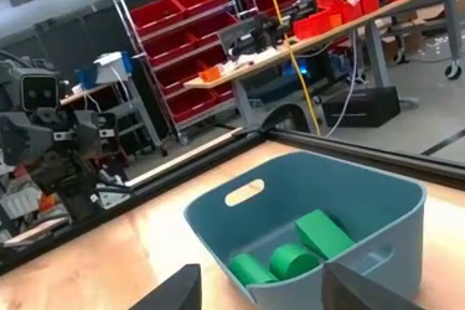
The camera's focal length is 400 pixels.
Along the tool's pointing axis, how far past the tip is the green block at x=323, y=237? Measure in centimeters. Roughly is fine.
25 centimeters
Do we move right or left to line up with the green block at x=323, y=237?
right
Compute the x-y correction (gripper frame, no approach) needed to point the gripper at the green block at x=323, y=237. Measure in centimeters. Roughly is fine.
right: 8 centimeters / down: 10 centimeters
